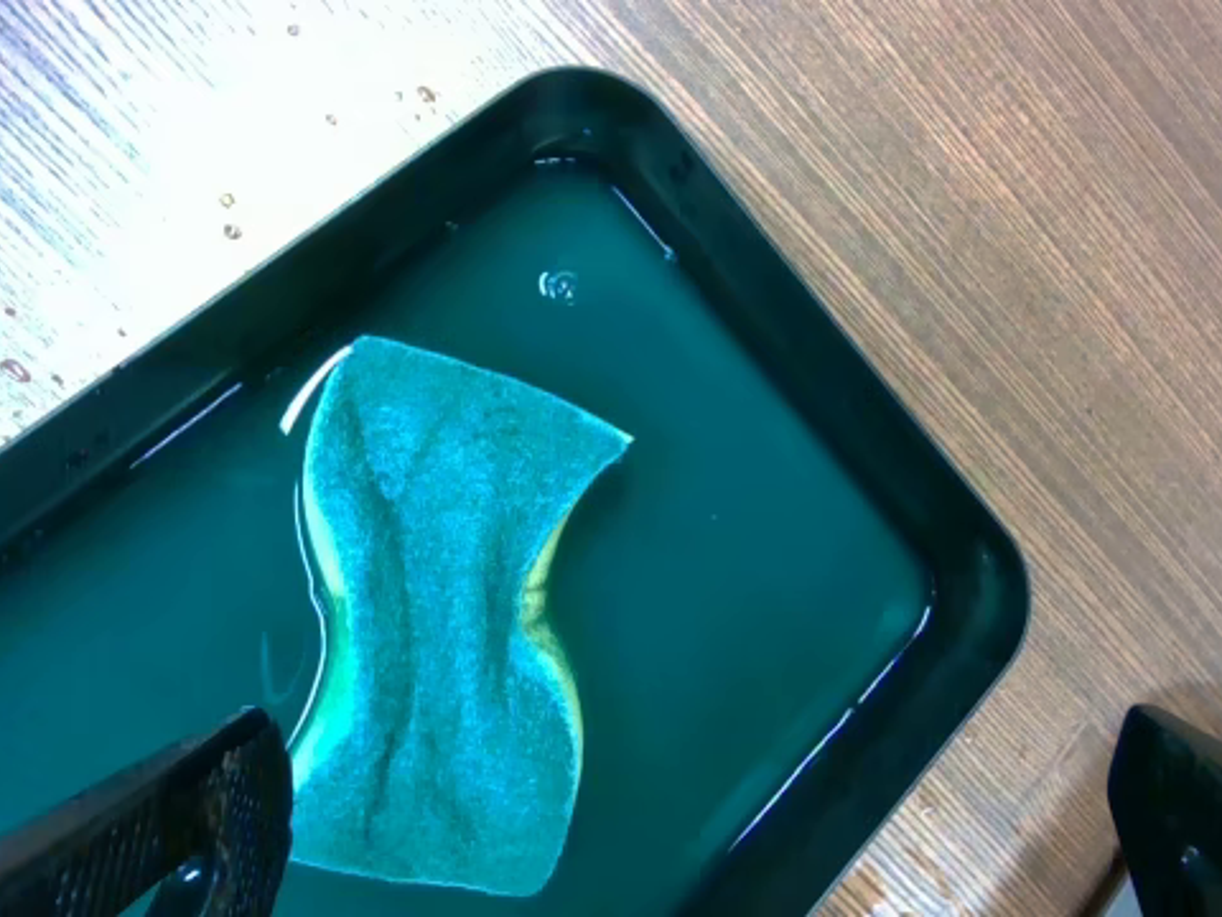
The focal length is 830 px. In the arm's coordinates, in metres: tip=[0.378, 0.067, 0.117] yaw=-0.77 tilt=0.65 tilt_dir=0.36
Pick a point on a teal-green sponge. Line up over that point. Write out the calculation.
Teal-green sponge: at (454, 459)
Spot straight below the gripper: (560, 659)
Gap right in the image ≈ -0.025 m
Gap up in the image ≈ 0.044 m
Image right, in the arm's axes = (cos(yaw), sin(yaw)) = (cos(-0.77), sin(-0.77)) = (0.718, -0.696)
Image up, in the arm's axes = (-sin(yaw), cos(yaw)) = (0.696, 0.718)
Move = gap right * image right + gap up * image up = -0.025 * (0.718, -0.696) + 0.044 * (0.696, 0.718) = (0.013, 0.049) m
Goal = tip + move = (0.378, 0.067) + (0.013, 0.049) = (0.391, 0.116) m
Length of the move = sqrt(0.013^2 + 0.049^2) = 0.051 m
Lined up to begin with (within 0.02 m)? 0.051 >= 0.02, so no
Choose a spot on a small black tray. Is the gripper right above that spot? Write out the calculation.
Small black tray: at (574, 118)
Spot straight below the gripper: (560, 659)
Gap right in the image ≈ -0.001 m
Gap up in the image ≈ 0.133 m
Image right, in the arm's axes = (cos(yaw), sin(yaw)) = (cos(-0.77), sin(-0.77)) = (0.718, -0.696)
Image up, in the arm's axes = (-sin(yaw), cos(yaw)) = (0.696, 0.718)
Move = gap right * image right + gap up * image up = -0.001 * (0.718, -0.696) + 0.133 * (0.696, 0.718) = (0.092, 0.096) m
Goal = tip + move = (0.378, 0.067) + (0.092, 0.096) = (0.470, 0.163) m
Length of the move = sqrt(0.092^2 + 0.096^2) = 0.133 m
Lined up (within 0.02 m)? 0.133 >= 0.02, so no
